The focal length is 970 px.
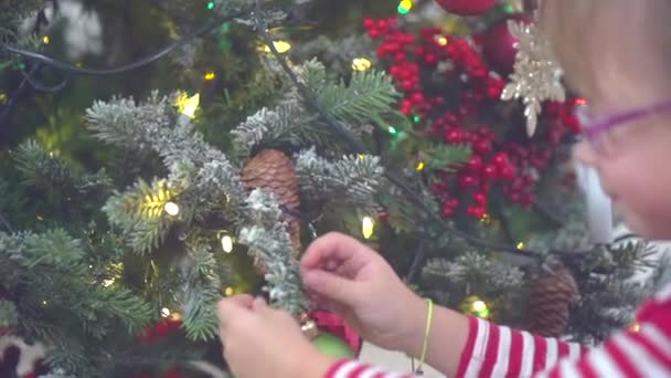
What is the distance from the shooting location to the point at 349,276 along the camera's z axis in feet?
2.21

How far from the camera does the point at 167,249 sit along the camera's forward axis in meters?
0.74

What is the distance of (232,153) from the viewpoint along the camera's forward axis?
0.73 metres

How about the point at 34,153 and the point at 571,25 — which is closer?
the point at 571,25

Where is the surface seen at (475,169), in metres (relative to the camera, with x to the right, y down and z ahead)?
(0.13, -0.02, 0.90)

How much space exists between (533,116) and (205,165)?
310 mm

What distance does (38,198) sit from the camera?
775 millimetres

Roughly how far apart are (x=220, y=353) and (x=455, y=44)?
14.3 inches

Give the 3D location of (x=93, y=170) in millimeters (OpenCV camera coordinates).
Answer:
(-215, -16, 856)

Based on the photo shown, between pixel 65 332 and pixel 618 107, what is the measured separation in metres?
0.43

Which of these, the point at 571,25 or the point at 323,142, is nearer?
the point at 571,25

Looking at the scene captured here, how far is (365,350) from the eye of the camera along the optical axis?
34.3 inches

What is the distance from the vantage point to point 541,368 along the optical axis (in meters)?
0.72

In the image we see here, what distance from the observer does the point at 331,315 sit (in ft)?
2.34

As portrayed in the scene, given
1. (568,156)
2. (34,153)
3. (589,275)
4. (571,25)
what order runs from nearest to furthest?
(571,25)
(34,153)
(589,275)
(568,156)

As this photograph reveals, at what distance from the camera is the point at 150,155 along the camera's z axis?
2.40ft

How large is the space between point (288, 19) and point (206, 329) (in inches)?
11.7

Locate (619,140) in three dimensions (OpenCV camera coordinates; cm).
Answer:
(16, -3, 53)

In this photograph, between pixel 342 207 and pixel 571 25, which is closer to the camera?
pixel 571 25

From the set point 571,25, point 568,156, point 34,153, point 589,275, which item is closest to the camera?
point 571,25

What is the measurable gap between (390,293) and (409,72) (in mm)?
279

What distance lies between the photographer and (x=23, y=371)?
82cm

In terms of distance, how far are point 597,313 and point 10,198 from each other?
50 centimetres
